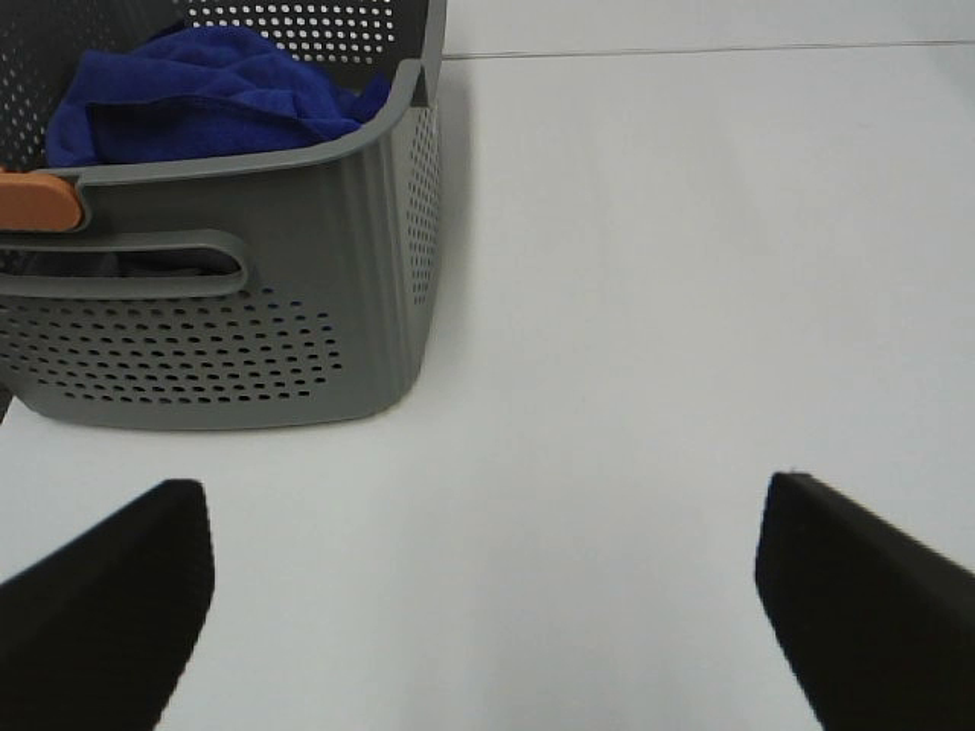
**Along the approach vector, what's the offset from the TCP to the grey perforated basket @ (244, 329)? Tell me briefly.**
Something like 9 in.

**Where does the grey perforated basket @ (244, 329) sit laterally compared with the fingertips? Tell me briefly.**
Something like 4 in to the left.

